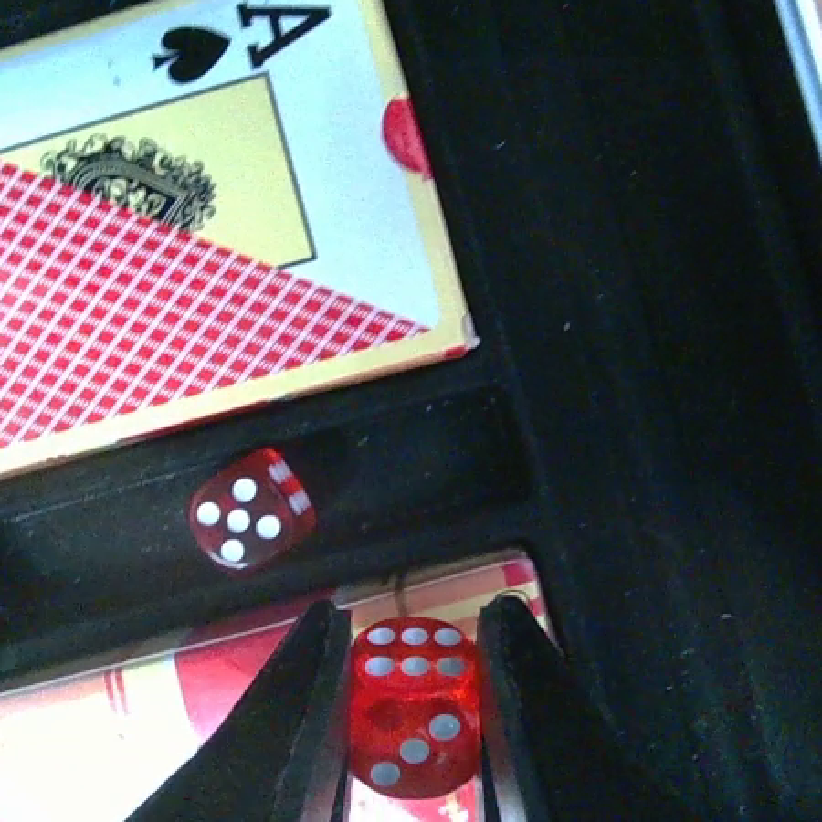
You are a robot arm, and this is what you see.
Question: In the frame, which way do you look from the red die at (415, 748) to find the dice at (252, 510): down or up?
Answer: up

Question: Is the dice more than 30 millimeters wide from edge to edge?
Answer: no

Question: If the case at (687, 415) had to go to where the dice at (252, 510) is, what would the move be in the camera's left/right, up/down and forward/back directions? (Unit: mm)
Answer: left by 72, down by 15 and back by 3

